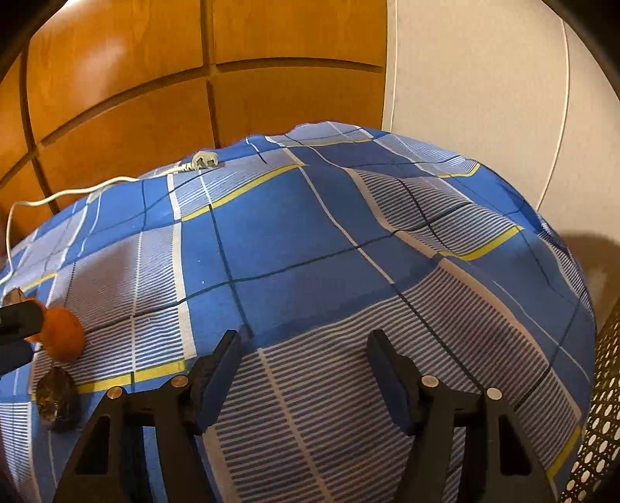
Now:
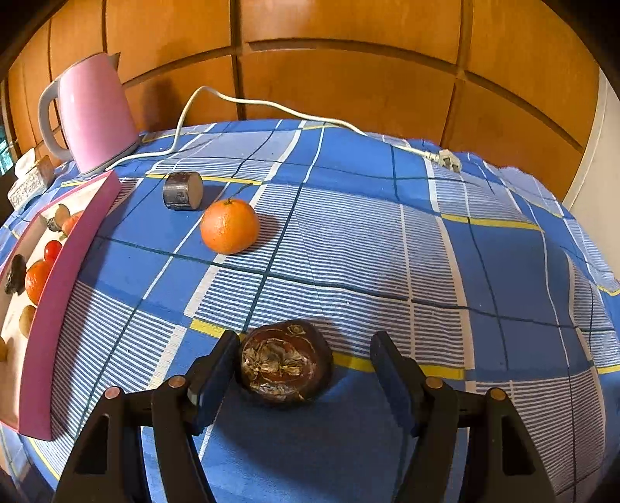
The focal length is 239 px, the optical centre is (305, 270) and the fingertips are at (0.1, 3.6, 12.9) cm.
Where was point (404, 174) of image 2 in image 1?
[152, 201]
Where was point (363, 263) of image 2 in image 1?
[104, 303]
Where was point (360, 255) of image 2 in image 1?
[103, 297]
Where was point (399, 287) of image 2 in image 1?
[126, 309]
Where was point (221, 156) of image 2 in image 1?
[37, 261]
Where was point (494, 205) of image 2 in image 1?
[235, 175]
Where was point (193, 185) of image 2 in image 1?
[15, 299]
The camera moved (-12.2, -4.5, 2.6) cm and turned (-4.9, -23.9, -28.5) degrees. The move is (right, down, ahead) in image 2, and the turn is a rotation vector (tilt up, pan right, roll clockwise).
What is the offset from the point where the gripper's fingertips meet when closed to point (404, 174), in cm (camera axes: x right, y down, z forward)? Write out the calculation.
Match in image 1: (152, 201)
Lens distortion: too large to triangulate
Depth by eye ~ 23.1 cm
Right of the camera ~ 10.9 cm
Down from the camera ~ -10.5 cm
From the fingertips = (right, down, depth) - fingertips = (10.9, -10.5, 23.1) - (0.1, 3.6, 12.9) = (10.8, -14.1, 10.2) cm
Between the fingers? no
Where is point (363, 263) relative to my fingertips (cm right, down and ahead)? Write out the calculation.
Match in image 1: (104, 303)
Lens distortion: too large to triangulate
Depth by eye ~ 16.0 cm
Right of the camera = (x - centre x) * depth / focal length = (363 - 305) * 16.0 / 239 = 3.9 cm
Down from the camera = (y - centre y) * depth / focal length = (263 - 270) * 16.0 / 239 = -0.5 cm
From the fingertips = (right, down, depth) - fingertips = (3.9, -0.5, 16.0) - (0.1, 3.6, 12.9) = (3.8, -4.1, 3.1) cm
Between the fingers? no
